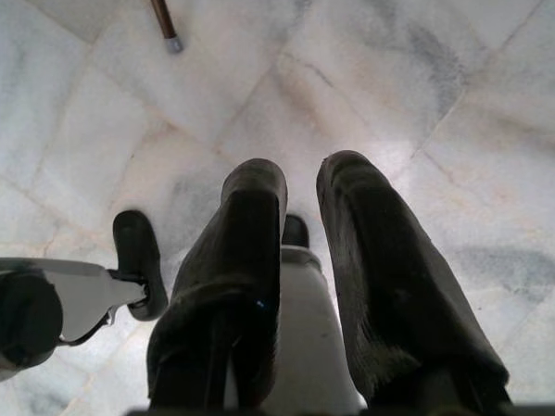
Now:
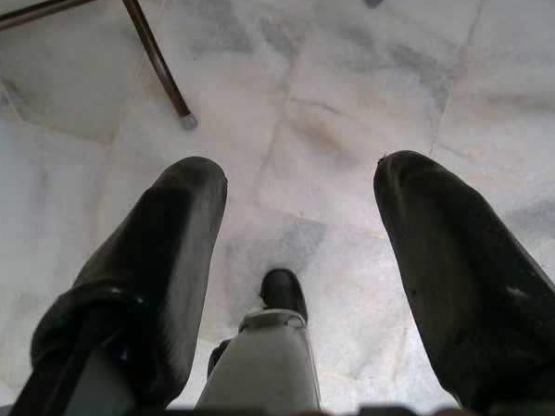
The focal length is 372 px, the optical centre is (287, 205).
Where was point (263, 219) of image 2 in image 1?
[219, 168]
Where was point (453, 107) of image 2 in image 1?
[455, 116]
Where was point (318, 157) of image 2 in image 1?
[293, 124]
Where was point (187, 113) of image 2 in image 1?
[173, 35]
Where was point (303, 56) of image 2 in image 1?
[314, 10]
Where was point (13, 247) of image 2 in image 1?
out of view
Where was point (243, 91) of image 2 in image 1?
[239, 29]
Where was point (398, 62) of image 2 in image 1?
[415, 48]
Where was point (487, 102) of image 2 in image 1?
[495, 123]
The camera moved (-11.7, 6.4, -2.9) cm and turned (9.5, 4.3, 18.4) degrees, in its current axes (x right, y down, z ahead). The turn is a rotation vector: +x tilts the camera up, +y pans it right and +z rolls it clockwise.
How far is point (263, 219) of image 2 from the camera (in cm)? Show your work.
Same point in image 1: (219, 168)
Lens distortion: small
Without the rotation = (219, 168) rotated by (-9.5, -4.3, -18.4) degrees = (191, 257)
Disparity in x = 191 - 263 = -72 px
Pixels from centre = 191 - 287 = -96 px
Depth = (focal length * move right - pixels from centre * move ahead) / disparity = (372 * (-11.7) - (-96) * (-2.9)) / (-72) = (-4352.4 - 278.4) / (-72) = -4630.8 / (-72) = 64.3 cm
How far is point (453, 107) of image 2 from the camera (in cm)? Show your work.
Same point in image 1: (455, 116)
Lens distortion: small
Without the rotation = (455, 116) rotated by (-9.5, -4.3, -18.4) degrees = (393, 139)
Disparity in x = 393 - 453 = -60 px
Pixels from centre = 393 - 287 = 106 px
Depth = (focal length * move right - pixels from centre * move ahead) / disparity = (372 * (-11.7) - 106 * (-2.9)) / (-60) = (-4352.4 - (-307.4)) / (-60) = -4045 / (-60) = 67.4 cm
